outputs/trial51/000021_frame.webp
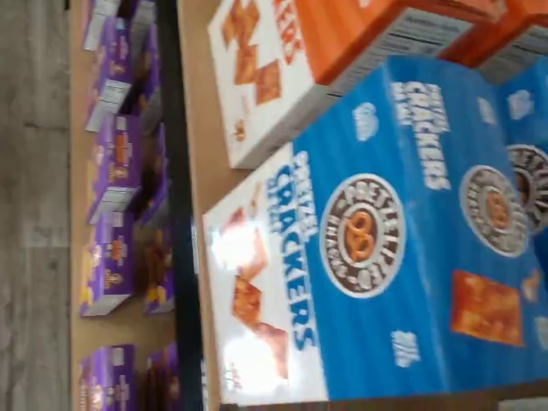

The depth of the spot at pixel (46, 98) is 114 centimetres.
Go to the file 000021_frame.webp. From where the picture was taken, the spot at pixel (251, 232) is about 33 centimetres away.
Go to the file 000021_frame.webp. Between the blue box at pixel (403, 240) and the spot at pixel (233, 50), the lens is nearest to the blue box at pixel (403, 240).
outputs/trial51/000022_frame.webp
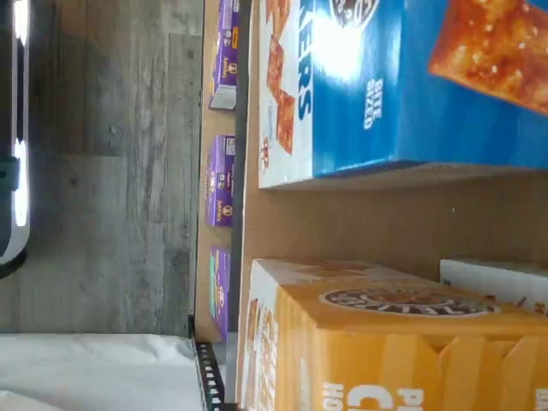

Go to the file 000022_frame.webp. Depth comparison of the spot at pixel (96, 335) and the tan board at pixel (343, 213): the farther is the spot at pixel (96, 335).
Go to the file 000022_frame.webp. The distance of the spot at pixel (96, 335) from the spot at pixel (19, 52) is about 53 centimetres.
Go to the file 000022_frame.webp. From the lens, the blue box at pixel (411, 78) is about 13 centimetres away.
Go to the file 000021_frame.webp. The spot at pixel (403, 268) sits 21 centimetres from the camera.
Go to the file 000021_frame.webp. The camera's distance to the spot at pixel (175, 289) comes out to 43 centimetres.
